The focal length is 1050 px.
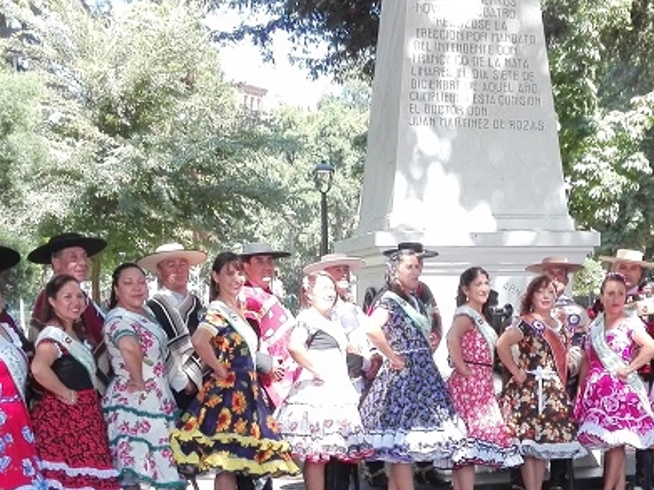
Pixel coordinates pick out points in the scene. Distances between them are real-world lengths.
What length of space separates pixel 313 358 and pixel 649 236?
32.1 metres

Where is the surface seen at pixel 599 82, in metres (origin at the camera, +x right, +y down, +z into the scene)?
(7.00, -4.19, 26.71)

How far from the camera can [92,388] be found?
624 cm

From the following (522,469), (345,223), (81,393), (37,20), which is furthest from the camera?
(345,223)

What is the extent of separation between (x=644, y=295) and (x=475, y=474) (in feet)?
6.31

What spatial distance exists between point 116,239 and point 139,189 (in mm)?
1318

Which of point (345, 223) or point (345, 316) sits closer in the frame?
point (345, 316)

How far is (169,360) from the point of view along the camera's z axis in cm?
666

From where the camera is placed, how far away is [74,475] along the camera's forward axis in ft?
19.9

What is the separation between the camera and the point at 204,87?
906 inches

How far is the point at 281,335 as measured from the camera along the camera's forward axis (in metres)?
7.09

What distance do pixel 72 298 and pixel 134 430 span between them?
880mm

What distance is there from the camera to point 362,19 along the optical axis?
55.3ft

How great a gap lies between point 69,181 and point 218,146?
9.20 ft

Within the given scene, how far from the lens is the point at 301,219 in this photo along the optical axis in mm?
38427

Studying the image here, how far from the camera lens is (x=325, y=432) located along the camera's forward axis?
6.58 metres

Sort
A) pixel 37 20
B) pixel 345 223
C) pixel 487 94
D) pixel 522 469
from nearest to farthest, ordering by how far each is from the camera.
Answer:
1. pixel 522 469
2. pixel 487 94
3. pixel 37 20
4. pixel 345 223

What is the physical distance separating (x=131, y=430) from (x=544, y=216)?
415 centimetres

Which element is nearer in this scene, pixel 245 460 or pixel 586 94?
pixel 245 460

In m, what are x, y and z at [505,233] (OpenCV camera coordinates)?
(1.47, -0.10, 8.58)

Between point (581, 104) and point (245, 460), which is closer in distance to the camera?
point (245, 460)

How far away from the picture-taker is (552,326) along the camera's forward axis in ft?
23.6

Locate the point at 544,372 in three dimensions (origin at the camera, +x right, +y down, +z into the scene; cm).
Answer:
(145, 85, 691)
